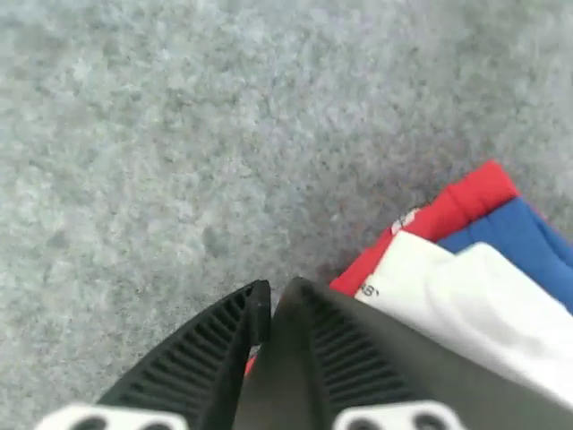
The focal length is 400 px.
How far is point 513,150 from where the picture was taken?
=> 0.162 meters
Need to know the nearer one: point 457,121 or point 32,156.
=> point 32,156
Not the pixel distance, the real one: how far is point 32,156 from point 311,225?
=> 0.099 meters
Tell me the depth offset from point 177,348 to point 461,87.
=> 0.058 meters
What's the distance to point 314,126 from the camera position?
=> 0.147 meters
If I'm looking through this camera, how far away is point 311,225?
=> 0.156 meters
